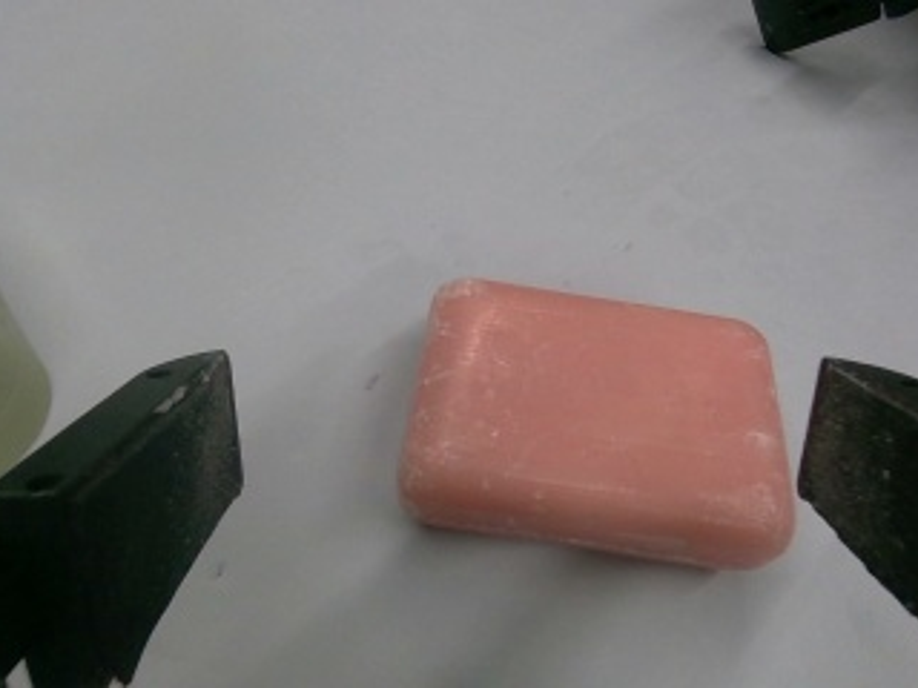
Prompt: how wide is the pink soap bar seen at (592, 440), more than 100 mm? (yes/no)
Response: No.

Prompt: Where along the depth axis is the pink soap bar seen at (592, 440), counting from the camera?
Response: About 11.9 cm.

